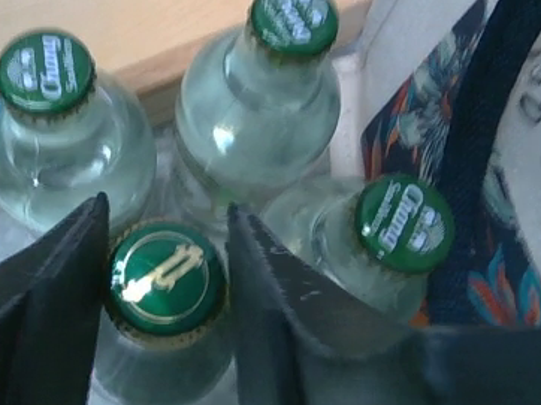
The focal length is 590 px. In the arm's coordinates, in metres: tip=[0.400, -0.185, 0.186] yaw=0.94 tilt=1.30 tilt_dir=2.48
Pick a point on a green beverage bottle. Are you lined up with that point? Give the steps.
Green beverage bottle: pixel (67, 136)
Where the gripper would land if lowered vertically: (144, 307)
Offset right in the image ≈ -0.029 m
Offset up in the image ≈ 0.030 m
Image right, in the arm's axes = (cos(yaw), sin(yaw)) = (cos(0.94), sin(0.94)) = (0.590, 0.808)
Image up, in the arm's axes = (-sin(yaw), cos(yaw)) = (-0.808, 0.590)
Move = offset right × image right + offset up × image up = -0.029 × (0.590, 0.808) + 0.030 × (-0.808, 0.590) = (-0.041, -0.006) m
New position = tip + move = (0.400, -0.185) + (-0.041, -0.006) = (0.359, -0.191) m
Length of the move = √((-0.041)² + (-0.006)²) = 0.041 m
Lined up (within 0.02 m)? 0.041 ≥ 0.02, so no
